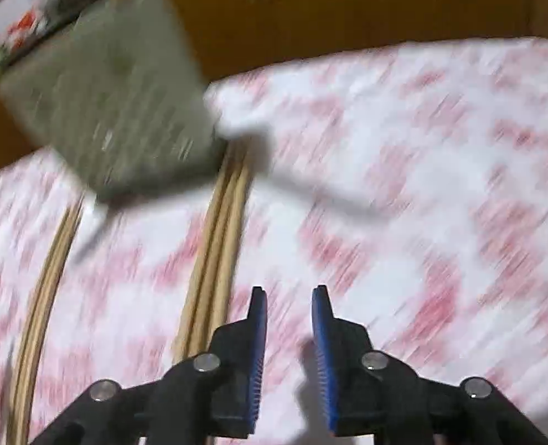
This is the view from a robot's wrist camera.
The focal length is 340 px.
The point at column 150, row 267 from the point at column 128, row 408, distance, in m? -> 0.157
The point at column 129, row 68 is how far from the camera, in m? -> 0.179
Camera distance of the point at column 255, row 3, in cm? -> 113.4
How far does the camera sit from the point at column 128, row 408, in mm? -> 69
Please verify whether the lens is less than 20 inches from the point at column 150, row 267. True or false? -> true
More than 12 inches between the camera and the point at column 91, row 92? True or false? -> false
